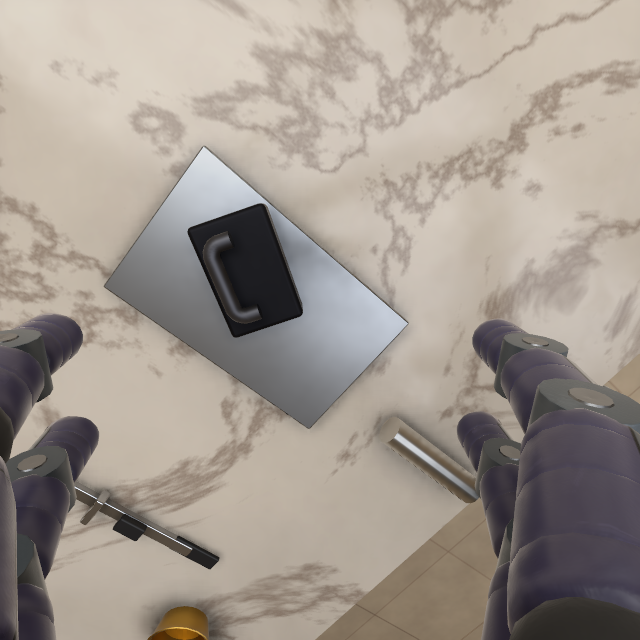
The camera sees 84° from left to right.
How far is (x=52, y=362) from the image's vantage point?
0.383ft

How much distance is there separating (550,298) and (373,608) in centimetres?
196.3

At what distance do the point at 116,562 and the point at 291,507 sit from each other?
0.203 meters

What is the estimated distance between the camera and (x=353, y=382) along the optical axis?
331mm

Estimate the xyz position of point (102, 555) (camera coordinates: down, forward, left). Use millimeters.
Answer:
(255, 385, 236)

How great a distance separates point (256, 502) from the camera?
37.8cm

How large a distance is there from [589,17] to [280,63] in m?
0.233

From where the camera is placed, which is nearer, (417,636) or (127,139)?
(127,139)

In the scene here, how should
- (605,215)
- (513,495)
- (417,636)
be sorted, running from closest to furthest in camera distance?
(513,495) → (605,215) → (417,636)

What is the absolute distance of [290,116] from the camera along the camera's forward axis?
0.891 feet

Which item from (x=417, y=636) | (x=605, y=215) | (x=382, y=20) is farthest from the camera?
(x=417, y=636)

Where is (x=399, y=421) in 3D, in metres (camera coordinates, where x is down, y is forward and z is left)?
(0.097, 0.341, -0.076)

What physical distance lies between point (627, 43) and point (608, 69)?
2.0cm

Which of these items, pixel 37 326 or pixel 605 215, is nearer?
pixel 37 326

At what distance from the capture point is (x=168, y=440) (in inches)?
13.72

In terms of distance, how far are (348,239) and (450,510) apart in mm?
323

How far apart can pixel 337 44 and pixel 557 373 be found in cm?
27.6

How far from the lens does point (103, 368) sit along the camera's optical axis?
1.056 feet

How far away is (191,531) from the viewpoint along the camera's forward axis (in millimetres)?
384

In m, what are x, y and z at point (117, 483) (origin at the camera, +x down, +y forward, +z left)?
(0.165, 0.359, 0.205)

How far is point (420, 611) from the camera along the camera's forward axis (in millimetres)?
1732

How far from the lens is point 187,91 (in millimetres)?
262

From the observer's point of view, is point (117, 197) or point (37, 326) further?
point (117, 197)
